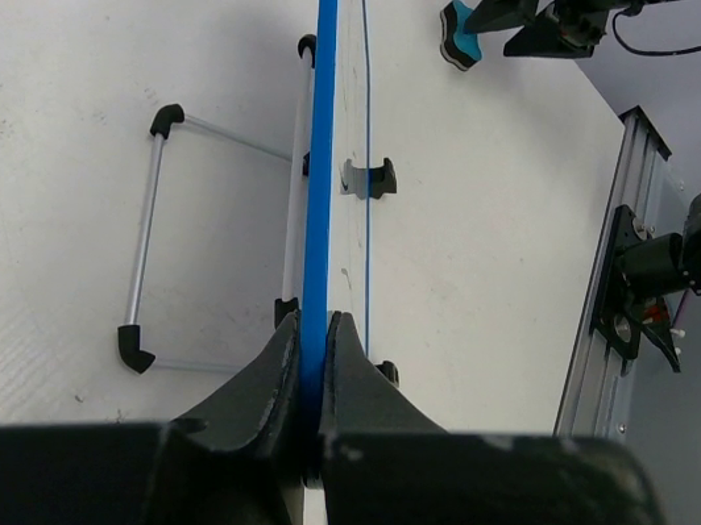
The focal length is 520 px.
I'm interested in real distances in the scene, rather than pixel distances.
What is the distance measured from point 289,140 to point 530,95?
0.35 meters

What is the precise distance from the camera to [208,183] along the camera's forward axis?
12.78 inches

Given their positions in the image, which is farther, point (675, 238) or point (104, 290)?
point (675, 238)

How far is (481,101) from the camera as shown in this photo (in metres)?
0.54

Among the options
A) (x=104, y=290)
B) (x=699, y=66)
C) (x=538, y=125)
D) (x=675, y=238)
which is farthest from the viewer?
(x=699, y=66)

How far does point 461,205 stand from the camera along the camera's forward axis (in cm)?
46.5

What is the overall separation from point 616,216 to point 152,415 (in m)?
0.57

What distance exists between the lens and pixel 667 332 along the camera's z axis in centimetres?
59.1

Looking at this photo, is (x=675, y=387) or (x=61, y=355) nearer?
(x=61, y=355)

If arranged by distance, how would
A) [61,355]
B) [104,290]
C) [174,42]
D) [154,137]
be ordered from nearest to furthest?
[61,355]
[104,290]
[154,137]
[174,42]

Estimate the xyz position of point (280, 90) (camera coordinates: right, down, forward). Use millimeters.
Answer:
(-52, -128, 382)

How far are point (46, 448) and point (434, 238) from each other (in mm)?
407

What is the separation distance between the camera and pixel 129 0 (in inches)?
13.05

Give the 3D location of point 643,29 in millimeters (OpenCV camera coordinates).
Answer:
(392, -312, 697)

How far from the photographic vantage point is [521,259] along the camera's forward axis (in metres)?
0.49

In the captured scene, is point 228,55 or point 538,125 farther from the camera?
point 538,125

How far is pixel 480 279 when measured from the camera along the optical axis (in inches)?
17.67

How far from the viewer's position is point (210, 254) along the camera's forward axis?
0.31 metres

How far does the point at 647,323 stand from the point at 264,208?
459 millimetres

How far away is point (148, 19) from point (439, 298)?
0.942 ft

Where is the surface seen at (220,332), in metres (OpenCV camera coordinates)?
(-0.075, 0.041, 0.299)

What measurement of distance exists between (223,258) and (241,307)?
0.104 feet

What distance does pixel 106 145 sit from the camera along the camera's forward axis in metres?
0.29
